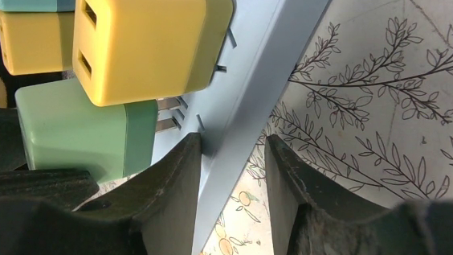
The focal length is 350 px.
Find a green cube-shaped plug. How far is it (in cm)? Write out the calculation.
Location: (83, 136)
Endpoints: (19, 117), (152, 144)
Apparent span = √((152 - 19)² + (144 - 117)²) = 136 px
True span ≈ 4.7 cm
Distance = focal length × true span / apparent span = 350 × 4.7 / 136 = 12.1 cm
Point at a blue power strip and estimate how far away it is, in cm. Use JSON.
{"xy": [293, 7], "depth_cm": 10.9}
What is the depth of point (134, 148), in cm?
13.5
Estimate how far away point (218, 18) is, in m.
0.12
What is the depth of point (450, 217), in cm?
3.3
